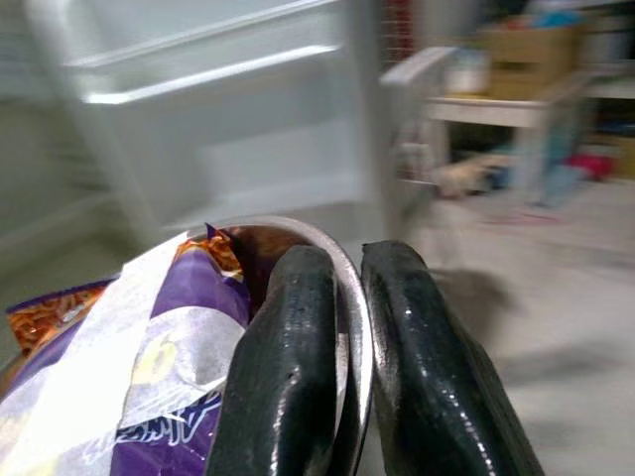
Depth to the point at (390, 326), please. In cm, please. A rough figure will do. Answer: approx. 7 cm
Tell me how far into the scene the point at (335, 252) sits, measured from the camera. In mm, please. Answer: approx. 114 mm
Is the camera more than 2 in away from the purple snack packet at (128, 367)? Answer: yes
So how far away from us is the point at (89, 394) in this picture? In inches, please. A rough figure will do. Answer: approx. 4 in
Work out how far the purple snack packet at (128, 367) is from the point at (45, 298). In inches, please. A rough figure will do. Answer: approx. 3 in
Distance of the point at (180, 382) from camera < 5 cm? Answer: no
